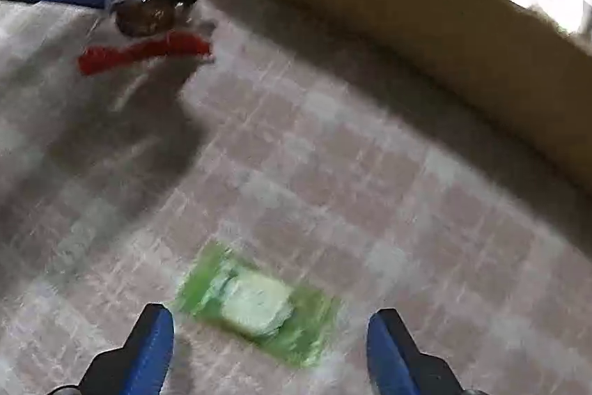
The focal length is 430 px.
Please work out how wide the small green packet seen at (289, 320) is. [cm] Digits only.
2.2

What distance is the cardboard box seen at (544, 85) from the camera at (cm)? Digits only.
10.2

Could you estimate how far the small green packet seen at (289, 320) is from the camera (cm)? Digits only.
13.3

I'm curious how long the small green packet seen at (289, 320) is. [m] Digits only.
0.050

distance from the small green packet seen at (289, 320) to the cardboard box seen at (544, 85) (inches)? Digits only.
4.2

